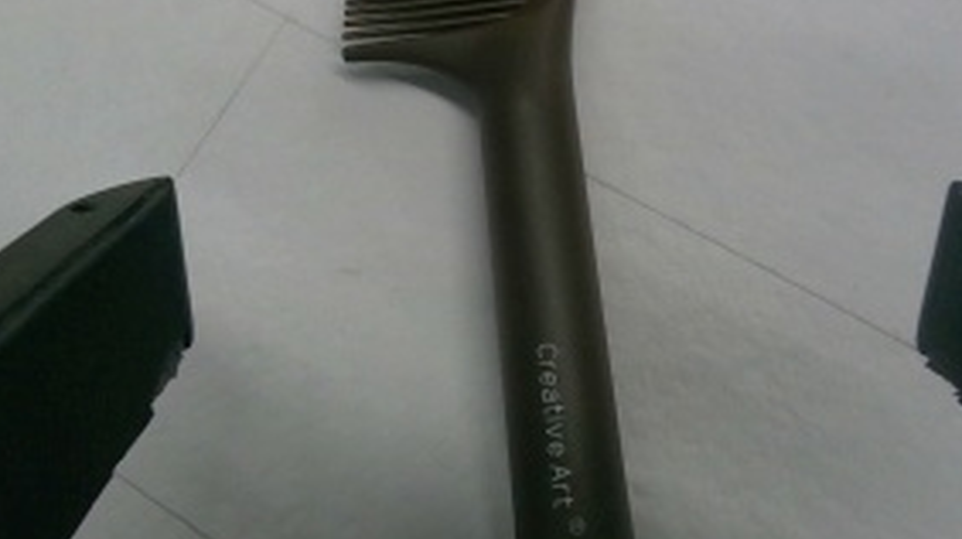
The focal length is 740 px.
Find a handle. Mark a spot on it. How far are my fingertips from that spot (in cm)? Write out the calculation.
Where the fingertips would meet: pixel (541, 209), depth ~ 11.2 cm
Handle: pixel (567, 469), depth ~ 11.7 cm
Forward = object depth - fingertip depth = 11.7 - 11.2 = 0.5 cm
Right of the fingertips ~ 0.5 cm
Down from the fingertips ~ 4.1 cm
Distance = sqrt(forward**2 + right**2 + down**2) = sqrt(0.5**2 + 0.5**2 + 4.1**2) = 4.2 cm
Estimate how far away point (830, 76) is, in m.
0.152
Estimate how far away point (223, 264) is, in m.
0.146
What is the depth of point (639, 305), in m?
0.141
